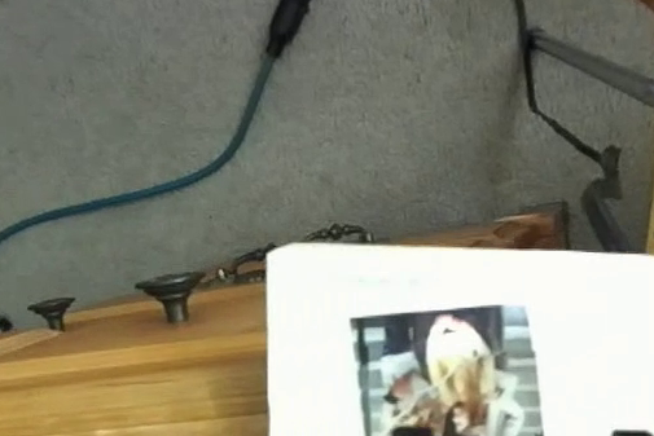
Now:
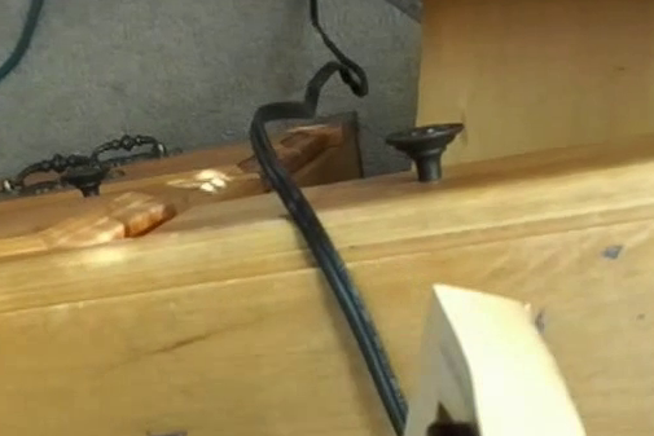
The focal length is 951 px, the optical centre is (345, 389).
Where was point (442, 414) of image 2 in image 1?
moved
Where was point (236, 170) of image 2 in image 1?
hidden
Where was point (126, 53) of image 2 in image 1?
[335, 145]
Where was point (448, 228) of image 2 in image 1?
out of view
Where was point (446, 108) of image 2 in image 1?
out of view
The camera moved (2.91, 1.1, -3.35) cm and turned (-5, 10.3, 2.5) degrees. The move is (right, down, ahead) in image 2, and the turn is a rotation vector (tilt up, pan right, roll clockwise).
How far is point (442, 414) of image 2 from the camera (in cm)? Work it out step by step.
Match in image 1: it moved, so can't triangulate
Depth by eye ≈ 17.6 cm
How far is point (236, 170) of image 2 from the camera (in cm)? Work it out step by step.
Match in image 1: hidden, so can't triangulate
Depth by eye ≈ 65.8 cm
